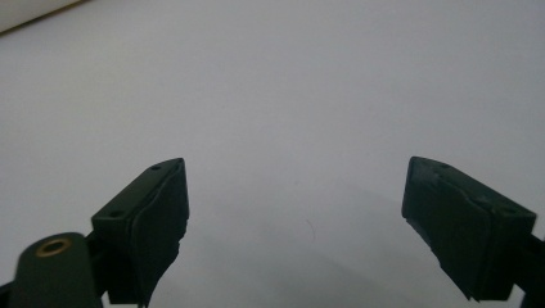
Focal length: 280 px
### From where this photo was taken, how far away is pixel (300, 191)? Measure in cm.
Around 15.1 cm.

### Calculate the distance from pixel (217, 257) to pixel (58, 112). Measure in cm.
Around 17.0 cm.

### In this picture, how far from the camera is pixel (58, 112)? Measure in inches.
Around 8.0 in.

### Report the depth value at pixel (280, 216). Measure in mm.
Around 141 mm.

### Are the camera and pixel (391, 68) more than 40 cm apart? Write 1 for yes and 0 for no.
0

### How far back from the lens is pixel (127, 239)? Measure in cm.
Around 6.1 cm.

